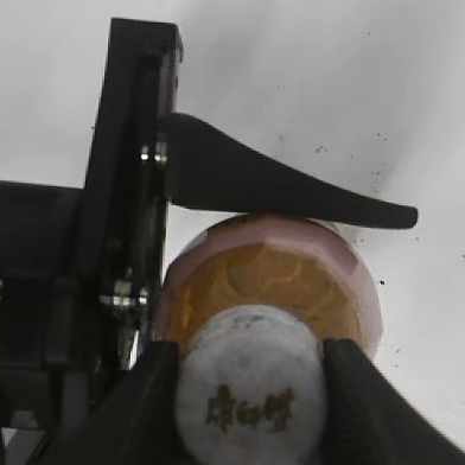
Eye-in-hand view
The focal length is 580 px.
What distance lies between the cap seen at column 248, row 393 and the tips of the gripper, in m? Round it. 0.02 m
